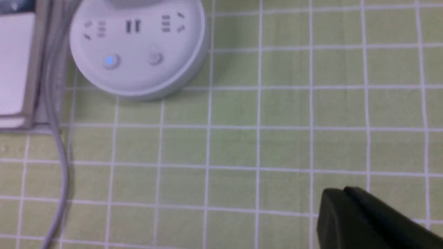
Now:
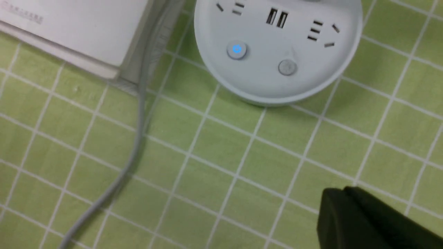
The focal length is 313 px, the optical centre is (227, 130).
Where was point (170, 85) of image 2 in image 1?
[79, 112]
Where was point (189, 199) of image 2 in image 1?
[126, 202]
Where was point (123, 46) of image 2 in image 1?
[18, 91]
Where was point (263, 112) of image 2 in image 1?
[163, 103]
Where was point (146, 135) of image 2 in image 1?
[71, 162]
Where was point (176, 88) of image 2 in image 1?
[84, 113]
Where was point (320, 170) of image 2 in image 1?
[226, 131]
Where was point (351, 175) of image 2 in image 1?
[253, 125]
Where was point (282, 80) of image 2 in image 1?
[156, 68]
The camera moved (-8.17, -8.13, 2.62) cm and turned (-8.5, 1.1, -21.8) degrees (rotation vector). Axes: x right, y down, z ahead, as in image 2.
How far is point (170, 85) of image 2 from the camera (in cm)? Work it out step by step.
Same point in image 1: (79, 112)
Lens distortion: small
Without the rotation = (79, 112) rotated by (8.5, -1.1, 21.8) degrees = (94, 8)
Disparity in y = 8 - 85 = -77 px
Pixels from centre = 8 - 130 = -122 px
Depth = (focal length * move down - pixels from centre * move ahead) / disparity = (313 * (-8.13) - (-122) * 2.62) / (-77) = (-2544.69 - (-319.64)) / (-77) = -2225.05 / (-77) = 28.9 cm
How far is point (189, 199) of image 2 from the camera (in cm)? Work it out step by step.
Same point in image 1: (126, 202)
Lens distortion: small
Without the rotation = (126, 202) rotated by (8.5, -1.1, 21.8) degrees = (110, 113)
Disparity in y = 113 - 199 = -86 px
Pixels from centre = 113 - 130 = -17 px
Depth = (focal length * move down - pixels from centre * move ahead) / disparity = (313 * (-8.13) - (-17) * 2.62) / (-86) = (-2544.69 - (-44.54)) / (-86) = -2500.15 / (-86) = 29.1 cm
